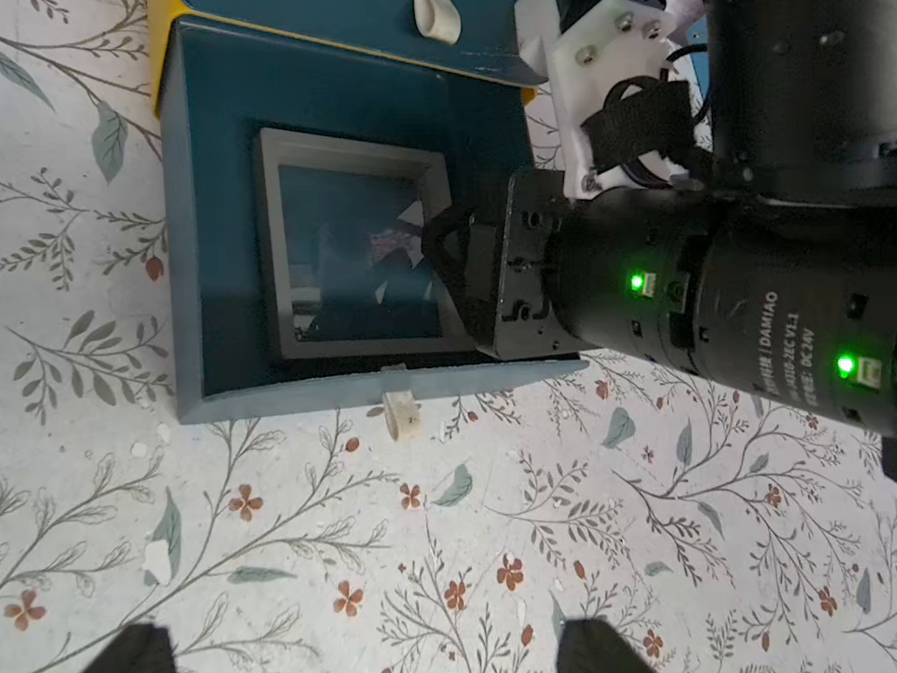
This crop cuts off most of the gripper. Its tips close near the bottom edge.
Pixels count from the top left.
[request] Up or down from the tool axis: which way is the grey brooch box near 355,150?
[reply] Go up.
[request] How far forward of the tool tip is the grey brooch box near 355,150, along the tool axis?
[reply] 245 millimetres or so.
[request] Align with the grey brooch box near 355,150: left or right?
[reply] The answer is left.
